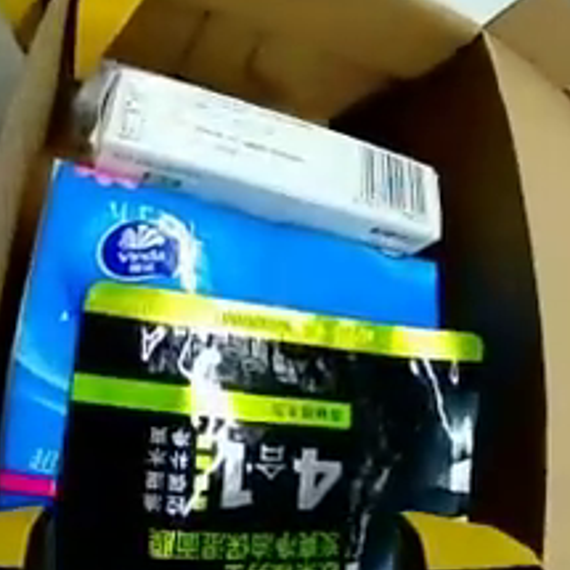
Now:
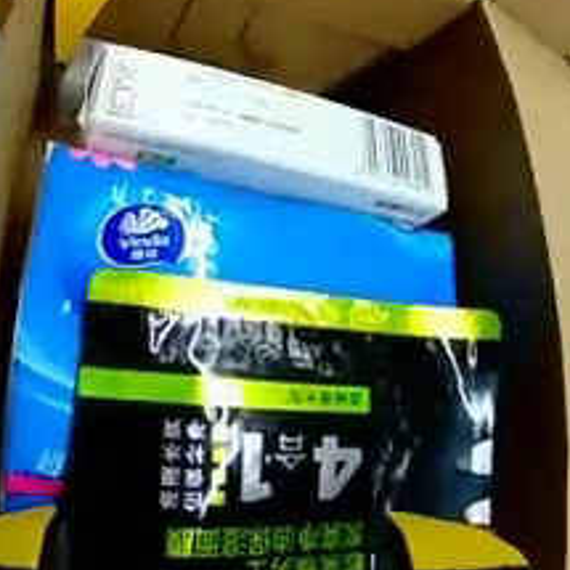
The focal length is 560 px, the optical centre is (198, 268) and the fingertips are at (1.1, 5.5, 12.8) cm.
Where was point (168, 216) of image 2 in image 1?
[164, 233]
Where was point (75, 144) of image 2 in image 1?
[82, 162]
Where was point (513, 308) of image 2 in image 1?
[497, 333]
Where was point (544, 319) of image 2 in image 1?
[529, 344]
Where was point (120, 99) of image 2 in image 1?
[130, 122]
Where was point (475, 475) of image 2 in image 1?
[454, 493]
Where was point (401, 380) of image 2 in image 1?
[383, 398]
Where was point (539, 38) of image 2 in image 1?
[540, 72]
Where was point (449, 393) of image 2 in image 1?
[429, 412]
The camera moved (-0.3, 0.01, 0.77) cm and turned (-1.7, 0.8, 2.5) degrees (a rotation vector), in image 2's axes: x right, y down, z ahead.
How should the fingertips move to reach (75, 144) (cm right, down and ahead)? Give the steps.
Match in image 1: (82, 162)
Lens distortion: small
Without the rotation = (82, 162) rotated by (1.7, -0.8, -2.5) degrees = (68, 150)
Disparity in x = 68 - 75 = -7 px, too small to triangulate
Depth ≈ 14.4 cm
Right of the camera ≈ -3.3 cm
Down from the camera ≈ -3.3 cm
From the fingertips = (right, down, depth) - fingertips = (-3.3, -3.3, 14.4) - (1.1, 5.5, 12.8) = (-4.4, -8.8, 1.6) cm
Between the fingers? no
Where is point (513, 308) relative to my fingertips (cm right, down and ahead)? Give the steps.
Match in image 1: (497, 333)
Lens distortion: large, but it has little effect on this depth
Without the rotation = (497, 333) rotated by (1.7, -0.8, -2.5) degrees = (488, 303)
Disparity in x = 488 - 513 = -25 px
Pixels from centre = 488 - 198 = 290 px
Depth = (focal length * move right - pixels from centre * move ahead) / disparity = (560 * (-0.3) - 290 * 0.77) / (-25) = (-168 - 223.3) / (-25) = -391.3 / (-25) = 15.7 cm
Right of the camera ≈ 10.0 cm
Down from the camera ≈ 1.3 cm
From the fingertips = (right, down, depth) - fingertips = (10.0, 1.3, 15.7) - (1.1, 5.5, 12.8) = (8.9, -4.2, 2.9) cm
Between the fingers? no
